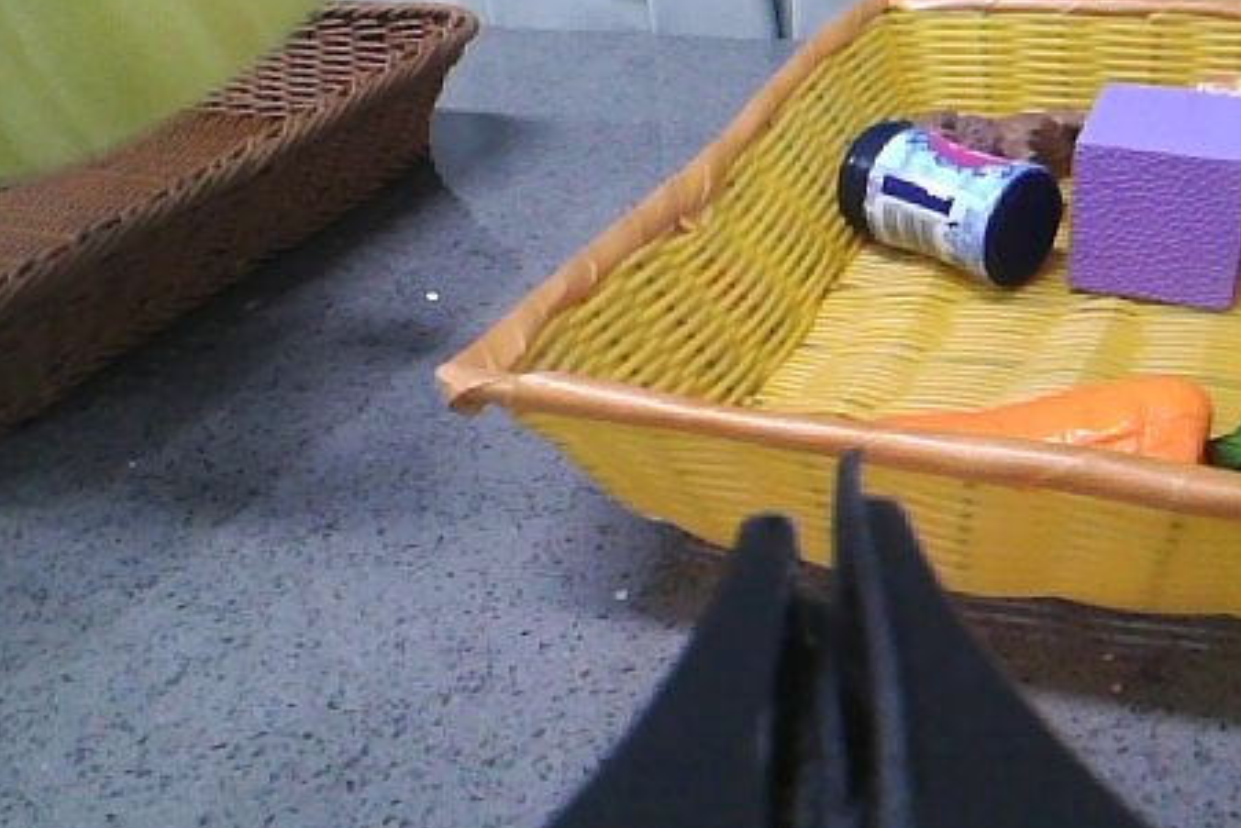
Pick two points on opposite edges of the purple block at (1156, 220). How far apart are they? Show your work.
Physical size ~ 8.0 cm
Edges: (1145, 299), (1175, 89)
Apparent size = sqrt((1175 - 1145)**2 + (299 - 89)**2) = 212 px
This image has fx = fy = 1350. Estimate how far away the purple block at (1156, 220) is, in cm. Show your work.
Distance from the camera = focal length * physical size / apparent size = 1350 * 8.0 / 212 = 50.9 cm
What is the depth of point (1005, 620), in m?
0.365
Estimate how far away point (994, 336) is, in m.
0.486
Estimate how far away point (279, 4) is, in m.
0.367
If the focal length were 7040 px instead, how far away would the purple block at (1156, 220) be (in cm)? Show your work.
Distance from the camera = focal length * physical size / apparent size = 7040 * 8.0 / 212 = 265.7 cm
